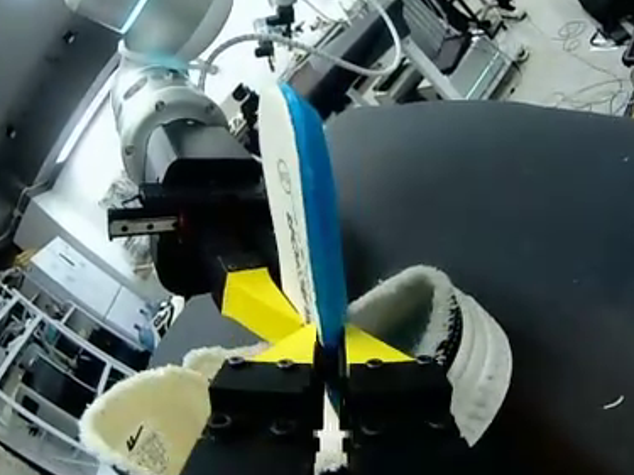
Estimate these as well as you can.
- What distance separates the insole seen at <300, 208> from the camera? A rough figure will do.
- Roughly 4 inches.
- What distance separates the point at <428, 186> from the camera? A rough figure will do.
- Roughly 10 inches.
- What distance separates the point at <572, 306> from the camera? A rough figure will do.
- Roughly 5 inches.
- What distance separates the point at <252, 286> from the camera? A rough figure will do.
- Roughly 6 inches.
